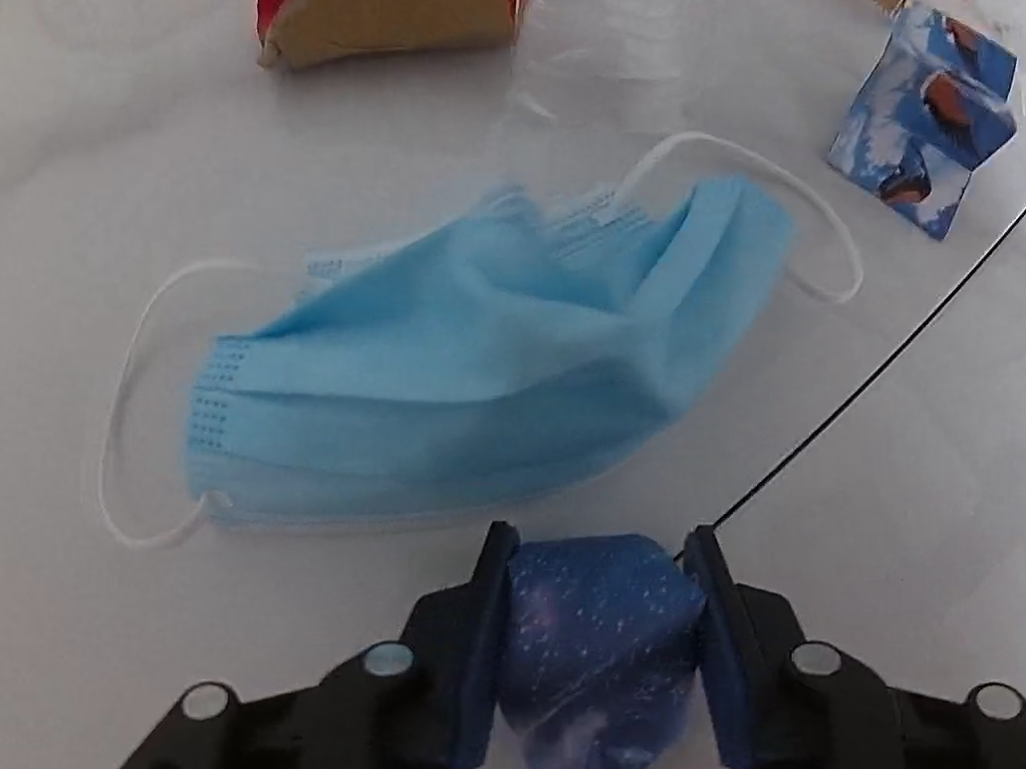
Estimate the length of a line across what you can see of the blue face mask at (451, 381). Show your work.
Real span ≈ 4.7 cm
Endpoints: (402, 246), (497, 504)
Span in pixels = √((497 − 402)² + (504 − 246)²) = 275 px
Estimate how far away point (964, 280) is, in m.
0.17
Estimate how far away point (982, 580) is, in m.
0.14
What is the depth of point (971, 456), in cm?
15.0
